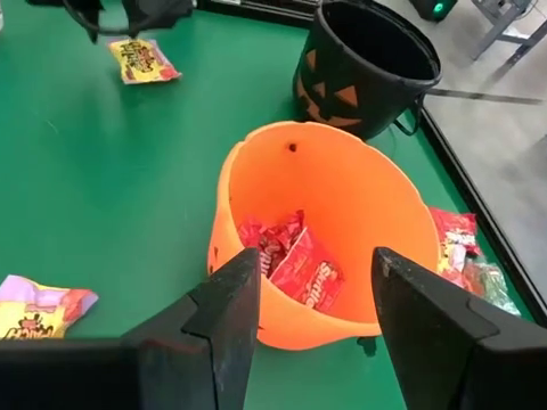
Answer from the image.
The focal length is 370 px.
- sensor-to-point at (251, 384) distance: 312 mm
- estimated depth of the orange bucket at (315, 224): 378 mm
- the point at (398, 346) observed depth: 91 mm
